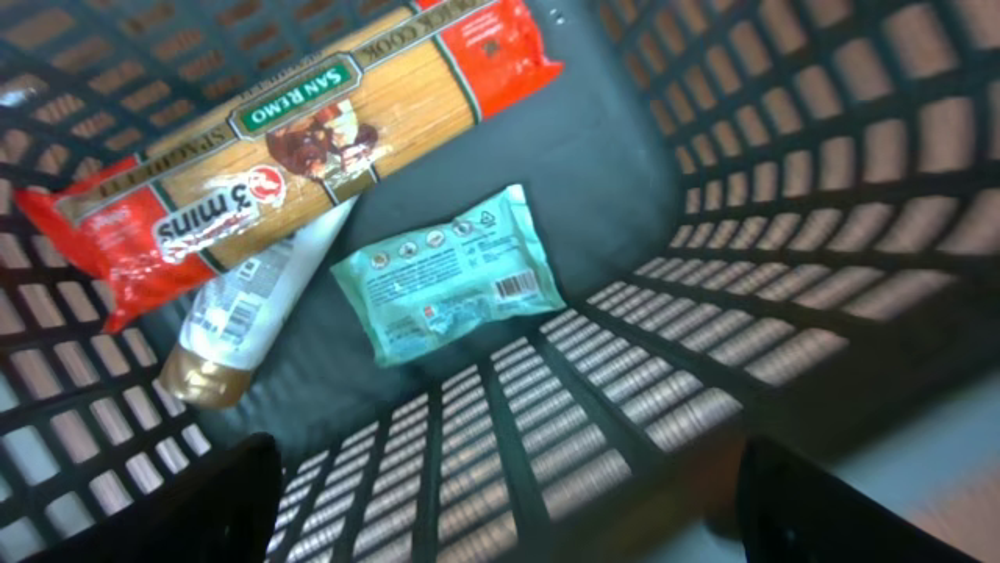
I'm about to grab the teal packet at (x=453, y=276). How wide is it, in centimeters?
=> Maybe 7.3 centimeters.
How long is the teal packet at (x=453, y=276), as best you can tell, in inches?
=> around 5.1 inches
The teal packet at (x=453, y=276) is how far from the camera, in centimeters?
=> Maybe 32.9 centimeters.
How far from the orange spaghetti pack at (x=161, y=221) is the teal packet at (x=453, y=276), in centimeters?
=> My estimate is 16.5 centimeters.
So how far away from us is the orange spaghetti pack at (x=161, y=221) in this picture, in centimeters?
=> About 27.0 centimeters from the camera.
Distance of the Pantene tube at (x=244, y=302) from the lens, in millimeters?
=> The camera is 300 millimeters from the Pantene tube at (x=244, y=302).
